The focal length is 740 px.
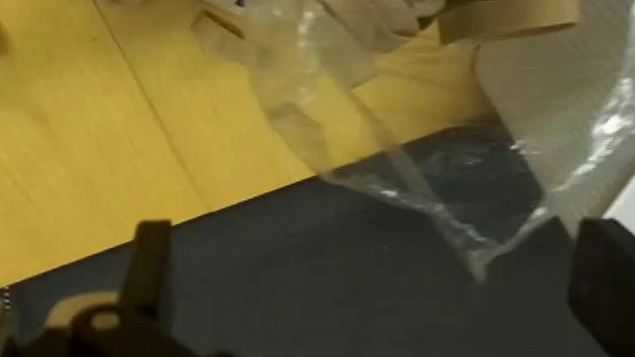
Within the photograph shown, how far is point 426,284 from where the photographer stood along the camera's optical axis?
601 mm

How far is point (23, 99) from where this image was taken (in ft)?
1.383

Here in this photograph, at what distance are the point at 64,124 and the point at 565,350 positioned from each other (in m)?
0.402

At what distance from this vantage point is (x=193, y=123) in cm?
47.5

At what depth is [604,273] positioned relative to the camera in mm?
157

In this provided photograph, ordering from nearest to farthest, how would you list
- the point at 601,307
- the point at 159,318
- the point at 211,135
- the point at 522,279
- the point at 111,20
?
the point at 159,318 < the point at 601,307 < the point at 111,20 < the point at 211,135 < the point at 522,279

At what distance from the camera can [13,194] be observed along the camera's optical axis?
1.560ft

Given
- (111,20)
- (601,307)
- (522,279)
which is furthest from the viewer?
(522,279)

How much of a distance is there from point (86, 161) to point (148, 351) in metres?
0.389

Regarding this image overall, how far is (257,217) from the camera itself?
0.574 meters

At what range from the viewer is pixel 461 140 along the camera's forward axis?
1.856ft

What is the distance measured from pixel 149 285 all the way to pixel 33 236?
42.3 centimetres

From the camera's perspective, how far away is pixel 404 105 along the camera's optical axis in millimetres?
522

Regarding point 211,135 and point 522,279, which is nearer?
point 211,135

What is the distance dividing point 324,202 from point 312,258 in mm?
58

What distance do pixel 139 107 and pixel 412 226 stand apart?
27.5 centimetres

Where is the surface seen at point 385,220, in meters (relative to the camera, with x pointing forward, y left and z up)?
(0.630, -0.056, -0.035)

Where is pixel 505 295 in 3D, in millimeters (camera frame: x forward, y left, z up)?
(601, -147, -92)

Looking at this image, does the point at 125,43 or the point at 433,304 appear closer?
the point at 125,43

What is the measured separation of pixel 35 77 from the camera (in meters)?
0.413

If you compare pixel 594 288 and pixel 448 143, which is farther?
pixel 448 143

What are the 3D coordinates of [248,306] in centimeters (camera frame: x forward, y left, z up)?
(59.0, 5.6, -10.2)

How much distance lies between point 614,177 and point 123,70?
27.4cm
